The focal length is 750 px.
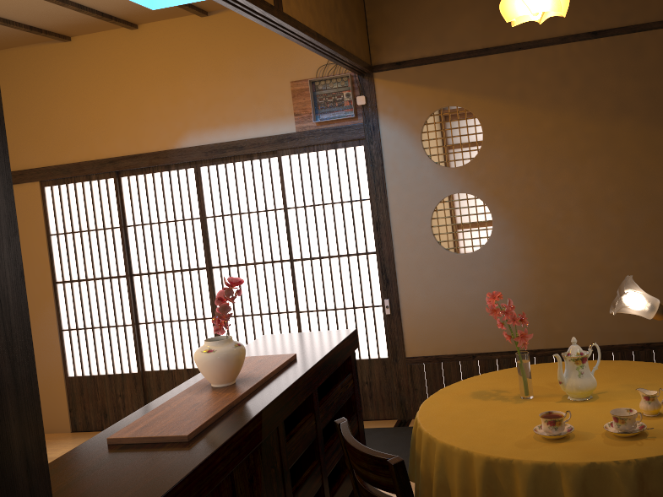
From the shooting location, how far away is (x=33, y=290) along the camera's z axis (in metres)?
6.06

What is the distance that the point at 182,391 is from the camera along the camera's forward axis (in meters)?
2.76

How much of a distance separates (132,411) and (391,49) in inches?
133

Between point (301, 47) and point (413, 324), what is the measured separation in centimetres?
211

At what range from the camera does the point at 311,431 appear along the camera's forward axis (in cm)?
297

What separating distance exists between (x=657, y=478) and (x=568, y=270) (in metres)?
2.67

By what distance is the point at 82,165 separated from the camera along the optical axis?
582 cm

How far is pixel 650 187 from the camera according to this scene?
473cm

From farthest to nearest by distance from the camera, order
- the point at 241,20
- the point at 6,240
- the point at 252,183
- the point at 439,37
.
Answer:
the point at 252,183 → the point at 241,20 → the point at 439,37 → the point at 6,240

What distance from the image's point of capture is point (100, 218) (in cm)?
833

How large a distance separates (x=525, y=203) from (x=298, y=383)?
2.69m

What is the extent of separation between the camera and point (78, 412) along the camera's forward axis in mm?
6071

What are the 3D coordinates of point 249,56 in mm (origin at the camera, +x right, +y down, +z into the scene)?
(-591, -1391, 5369)

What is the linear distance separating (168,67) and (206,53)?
320 millimetres

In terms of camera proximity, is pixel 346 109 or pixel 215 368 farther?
pixel 346 109

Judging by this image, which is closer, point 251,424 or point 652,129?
point 251,424

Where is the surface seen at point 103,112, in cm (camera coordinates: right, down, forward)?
(-174, -104, 573)

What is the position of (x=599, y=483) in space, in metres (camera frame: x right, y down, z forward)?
(0.85, 0.75, 2.39)

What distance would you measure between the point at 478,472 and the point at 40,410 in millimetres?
1542

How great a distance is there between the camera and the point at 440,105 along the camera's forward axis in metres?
5.04

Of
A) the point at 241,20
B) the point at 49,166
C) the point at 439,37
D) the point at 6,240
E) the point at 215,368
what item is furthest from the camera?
the point at 49,166

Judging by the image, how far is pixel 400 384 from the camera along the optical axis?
17.4 feet
